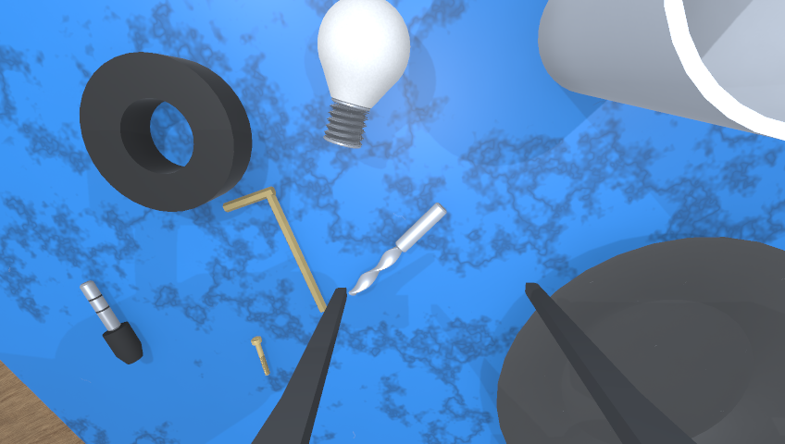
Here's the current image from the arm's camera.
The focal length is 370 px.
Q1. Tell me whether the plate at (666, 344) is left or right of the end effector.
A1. right

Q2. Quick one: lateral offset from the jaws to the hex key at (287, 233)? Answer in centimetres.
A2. left: 6.8cm

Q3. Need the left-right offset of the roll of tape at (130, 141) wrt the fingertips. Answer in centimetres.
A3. left: 13.2cm

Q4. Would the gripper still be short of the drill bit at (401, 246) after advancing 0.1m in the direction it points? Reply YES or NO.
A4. NO

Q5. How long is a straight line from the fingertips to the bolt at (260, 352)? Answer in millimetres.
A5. about 135mm

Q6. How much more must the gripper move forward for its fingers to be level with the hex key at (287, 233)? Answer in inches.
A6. about 2.5in

